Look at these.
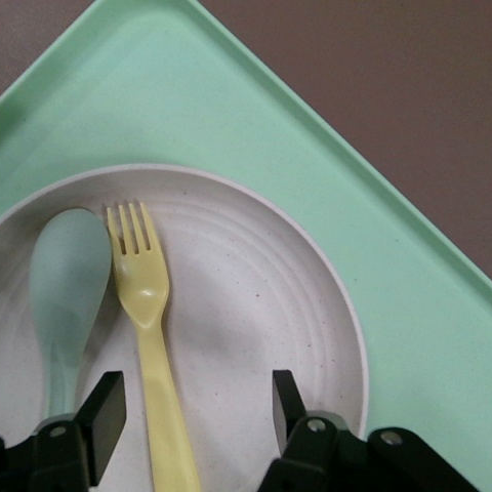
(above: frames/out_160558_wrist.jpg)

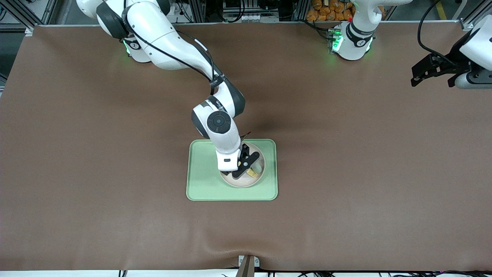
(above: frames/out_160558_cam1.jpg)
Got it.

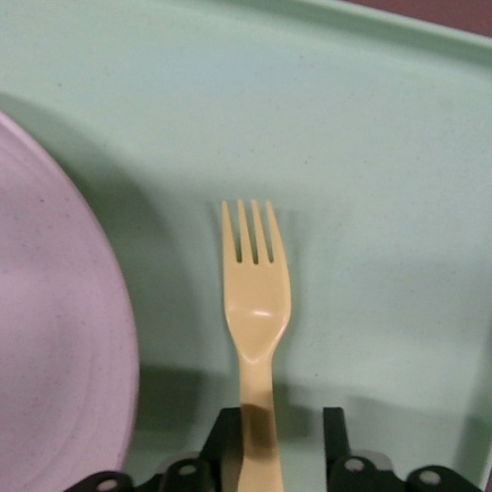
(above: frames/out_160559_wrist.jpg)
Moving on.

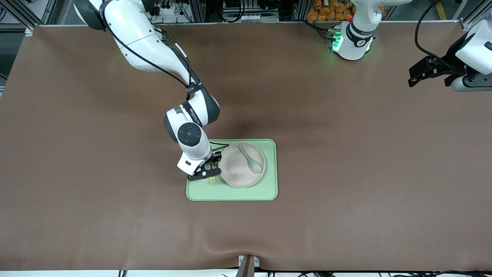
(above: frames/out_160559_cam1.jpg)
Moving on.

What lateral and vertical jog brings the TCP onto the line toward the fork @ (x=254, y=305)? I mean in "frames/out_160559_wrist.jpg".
0.010 m left; 0.048 m up.
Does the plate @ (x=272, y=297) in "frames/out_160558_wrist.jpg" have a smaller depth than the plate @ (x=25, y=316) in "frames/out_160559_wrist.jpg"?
Nope.
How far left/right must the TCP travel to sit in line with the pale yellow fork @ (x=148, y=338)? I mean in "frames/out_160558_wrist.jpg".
0.026 m left.
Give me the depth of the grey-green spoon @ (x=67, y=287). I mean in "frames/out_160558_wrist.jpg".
0.173 m.
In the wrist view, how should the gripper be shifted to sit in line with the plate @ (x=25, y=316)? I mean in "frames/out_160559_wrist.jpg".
0.096 m left; 0.043 m up.
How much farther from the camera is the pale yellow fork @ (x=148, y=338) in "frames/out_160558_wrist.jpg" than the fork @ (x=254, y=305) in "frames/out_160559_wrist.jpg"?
0.032 m.
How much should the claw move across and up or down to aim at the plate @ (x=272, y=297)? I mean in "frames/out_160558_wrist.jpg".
0.036 m right; 0.030 m up.
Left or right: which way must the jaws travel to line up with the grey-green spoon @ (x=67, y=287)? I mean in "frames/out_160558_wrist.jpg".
Left.
